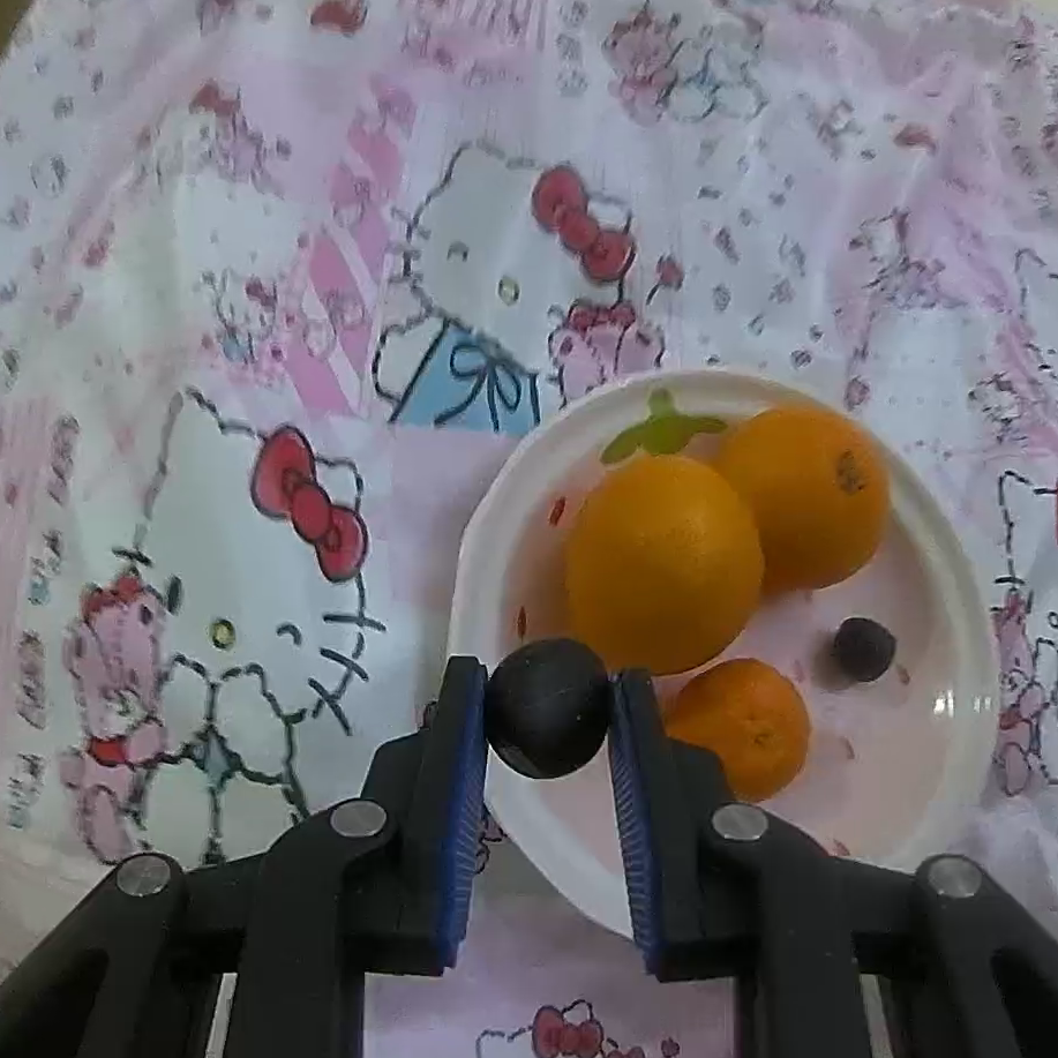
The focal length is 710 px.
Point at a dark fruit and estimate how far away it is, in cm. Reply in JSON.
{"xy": [547, 708], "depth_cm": 11.1}
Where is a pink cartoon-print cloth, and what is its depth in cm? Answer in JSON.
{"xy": [264, 322], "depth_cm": 21.4}
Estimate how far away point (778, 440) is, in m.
0.21
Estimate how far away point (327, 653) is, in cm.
18.0
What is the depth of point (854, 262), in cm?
29.0
